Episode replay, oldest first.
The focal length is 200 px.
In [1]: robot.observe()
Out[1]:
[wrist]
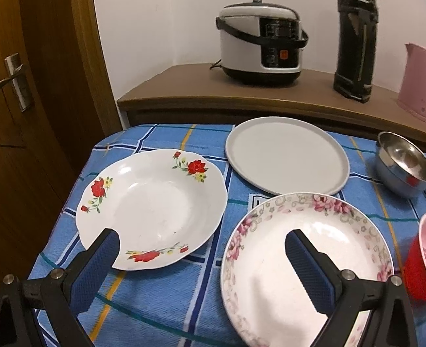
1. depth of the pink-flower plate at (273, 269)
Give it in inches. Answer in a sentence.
In camera coordinates, the pink-flower plate at (273, 269) has a depth of 6.6 inches.
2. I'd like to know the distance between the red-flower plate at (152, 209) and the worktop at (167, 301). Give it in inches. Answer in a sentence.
The vector from the red-flower plate at (152, 209) to the worktop at (167, 301) has a length of 4.4 inches.
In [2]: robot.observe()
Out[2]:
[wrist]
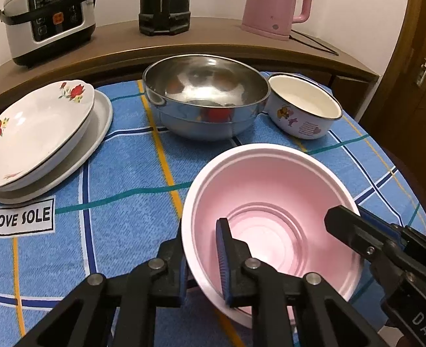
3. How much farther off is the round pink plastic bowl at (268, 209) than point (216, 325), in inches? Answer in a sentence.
The difference in camera distance, the round pink plastic bowl at (268, 209) minus point (216, 325), is 1.9 inches.
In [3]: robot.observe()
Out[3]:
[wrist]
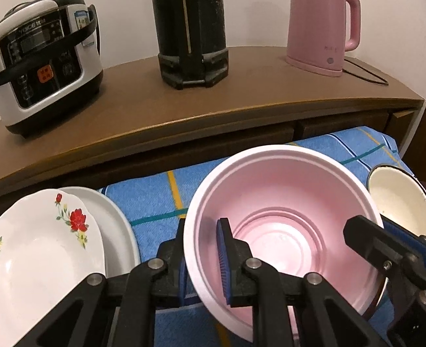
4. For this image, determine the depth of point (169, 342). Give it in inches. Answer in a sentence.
From the lens, point (169, 342) is about 3.9 inches away.
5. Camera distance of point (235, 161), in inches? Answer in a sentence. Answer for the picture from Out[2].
Point (235, 161) has a depth from the camera of 5.1 inches.
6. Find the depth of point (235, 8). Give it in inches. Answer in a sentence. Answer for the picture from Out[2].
The scene depth at point (235, 8) is 22.5 inches.
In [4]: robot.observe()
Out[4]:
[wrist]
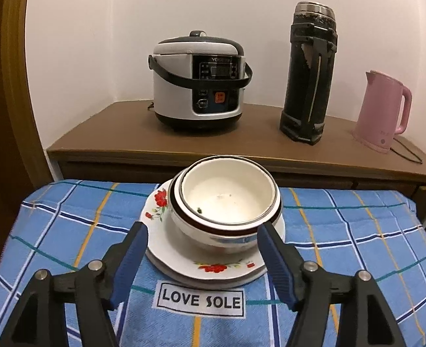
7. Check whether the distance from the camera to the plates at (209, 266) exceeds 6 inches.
Yes
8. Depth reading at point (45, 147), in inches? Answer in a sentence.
Point (45, 147) lies at roughly 13.3 inches from the camera.
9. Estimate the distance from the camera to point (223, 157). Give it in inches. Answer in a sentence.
The distance between the lens and point (223, 157) is 10.1 inches.
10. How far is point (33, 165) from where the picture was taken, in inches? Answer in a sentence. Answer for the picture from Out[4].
The distance from the camera to point (33, 165) is 11.6 inches.
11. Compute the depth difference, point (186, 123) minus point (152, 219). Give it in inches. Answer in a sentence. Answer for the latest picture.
The distance from the camera to point (186, 123) exceeds that to point (152, 219) by 6.5 inches.
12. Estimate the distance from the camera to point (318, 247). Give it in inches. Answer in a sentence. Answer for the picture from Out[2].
The z-distance from the camera to point (318, 247) is 5.1 inches.
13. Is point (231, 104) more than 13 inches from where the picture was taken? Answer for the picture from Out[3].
No
